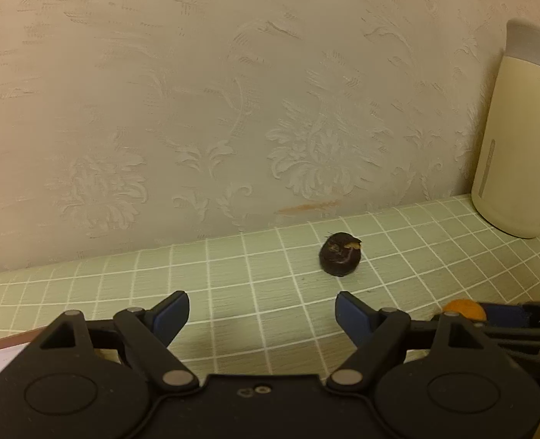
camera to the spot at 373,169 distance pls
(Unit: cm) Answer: 32.7
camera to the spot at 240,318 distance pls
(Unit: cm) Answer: 21.7
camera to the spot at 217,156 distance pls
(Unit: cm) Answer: 28.3
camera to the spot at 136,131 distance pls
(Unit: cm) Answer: 25.0
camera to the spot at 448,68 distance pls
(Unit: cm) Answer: 26.9
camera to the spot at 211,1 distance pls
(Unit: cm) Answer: 20.0
